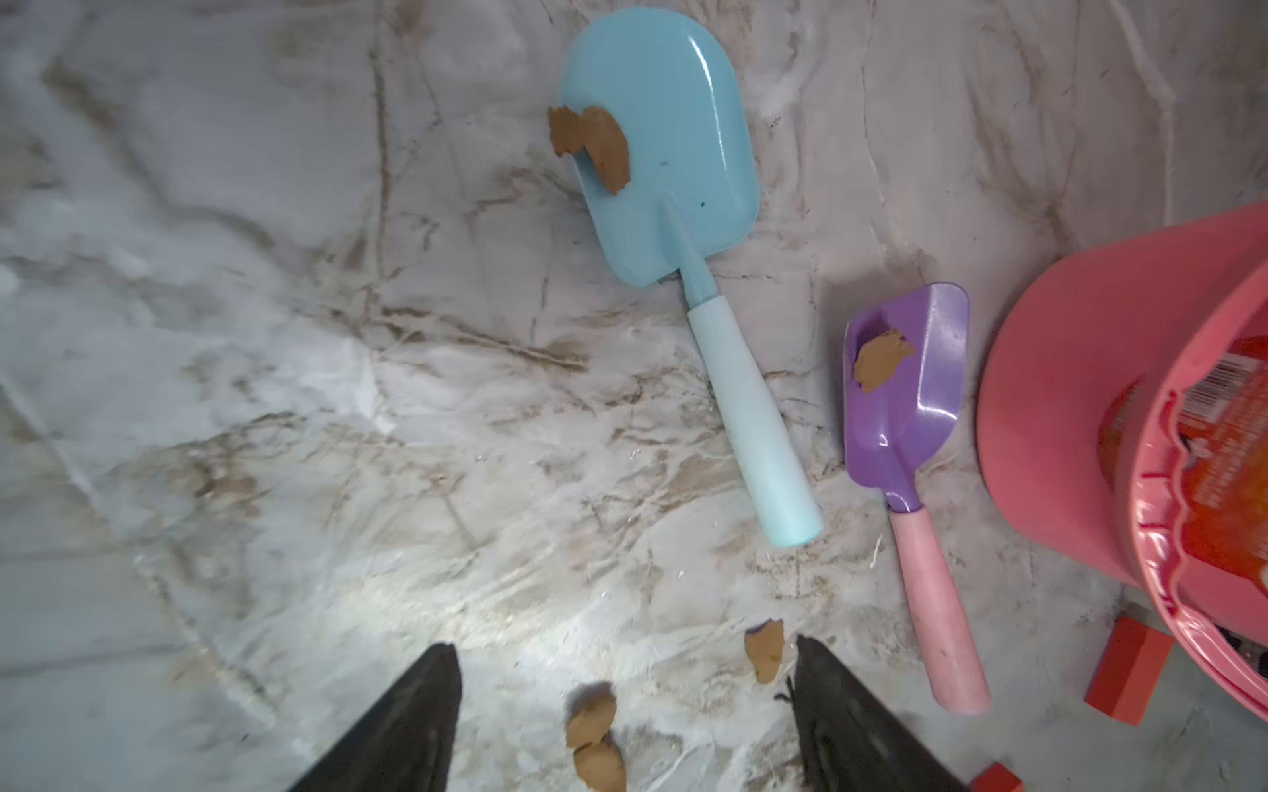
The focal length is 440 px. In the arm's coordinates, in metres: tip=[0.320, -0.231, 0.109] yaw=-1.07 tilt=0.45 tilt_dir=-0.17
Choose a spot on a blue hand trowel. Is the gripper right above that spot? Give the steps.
Blue hand trowel: pixel (666, 144)
Where the gripper would land: (560, 511)
Error right in the picture: about 0.044 m
Error up in the picture: about 0.139 m
Picture right, in the arm's axes = (cos(yaw), sin(yaw)) = (cos(-1.07), sin(-1.07)) = (0.480, -0.877)
Picture up, in the arm's axes = (-sin(yaw), cos(yaw)) = (0.877, 0.480)
Move = error right * picture right + error up * picture up = 0.044 * (0.480, -0.877) + 0.139 * (0.877, 0.480) = (0.143, 0.028) m
Goal = tip + move = (0.320, -0.231) + (0.143, 0.028) = (0.463, -0.203) m
Length of the move = sqrt(0.143^2 + 0.028^2) = 0.146 m
Lined up (within 0.02 m)? 0.146 >= 0.02, so no
